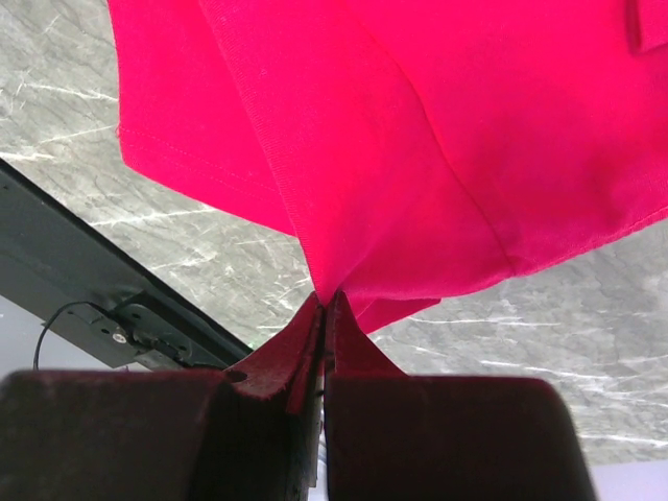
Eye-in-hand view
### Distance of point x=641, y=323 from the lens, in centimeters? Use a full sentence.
From where the picture was taken, point x=641, y=323 is about 22.5 centimetres away.

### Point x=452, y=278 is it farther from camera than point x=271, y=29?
yes

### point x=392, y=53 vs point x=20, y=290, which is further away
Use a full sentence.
In this photo, of point x=392, y=53 and point x=20, y=290, the more distant one is point x=20, y=290.

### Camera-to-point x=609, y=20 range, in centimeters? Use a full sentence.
Relative to the camera, point x=609, y=20 sits at a depth of 12.8 centimetres.

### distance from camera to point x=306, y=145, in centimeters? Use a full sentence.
From the viewpoint of this photo, point x=306, y=145 is 14.9 centimetres away.

